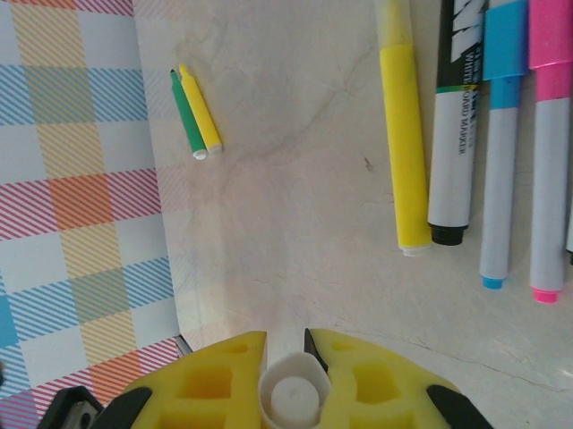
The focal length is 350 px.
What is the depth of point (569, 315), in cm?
12.9
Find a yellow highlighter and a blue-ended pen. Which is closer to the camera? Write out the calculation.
Yellow highlighter: pixel (403, 144), depth: about 16.5 cm
Blue-ended pen: pixel (500, 179), depth: about 13.5 cm
Compare the depths: 13.5 < 16.5
Closer to the camera: blue-ended pen
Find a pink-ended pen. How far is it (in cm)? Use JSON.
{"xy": [548, 179], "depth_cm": 12.1}
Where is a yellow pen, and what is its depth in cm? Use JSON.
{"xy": [201, 111], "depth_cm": 36.4}
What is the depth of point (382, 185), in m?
0.194
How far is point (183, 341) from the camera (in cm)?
68.8
